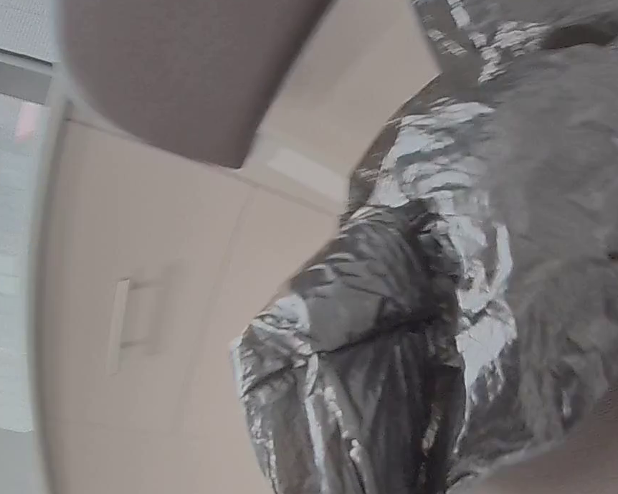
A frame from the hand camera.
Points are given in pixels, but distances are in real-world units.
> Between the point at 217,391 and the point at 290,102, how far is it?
~43.1 cm
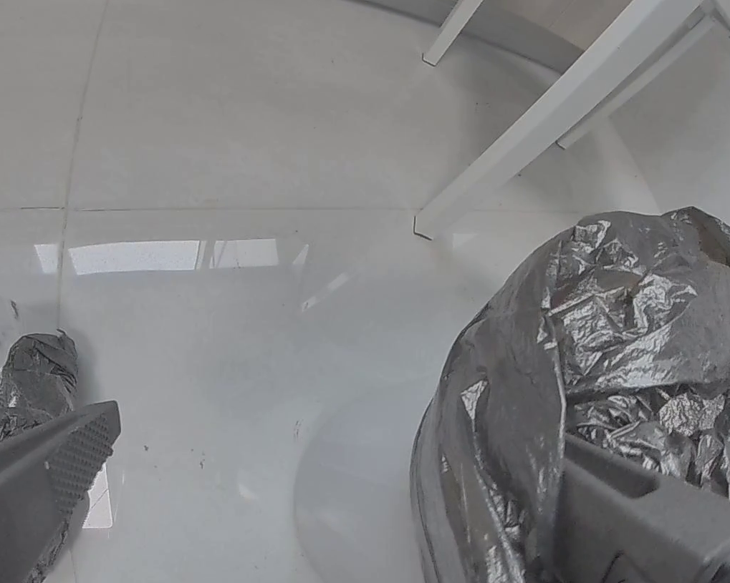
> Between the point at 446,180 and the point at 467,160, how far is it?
~7.3 cm
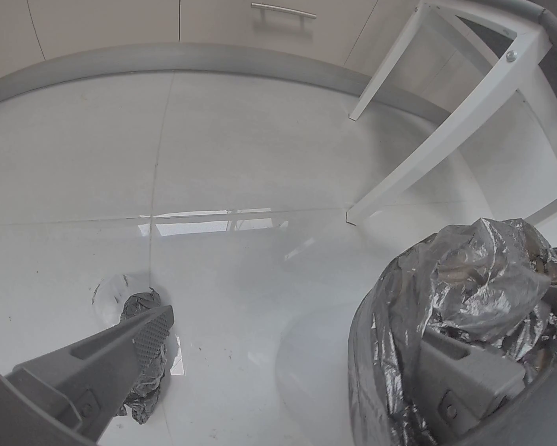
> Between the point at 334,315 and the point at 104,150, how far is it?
~53.2 cm
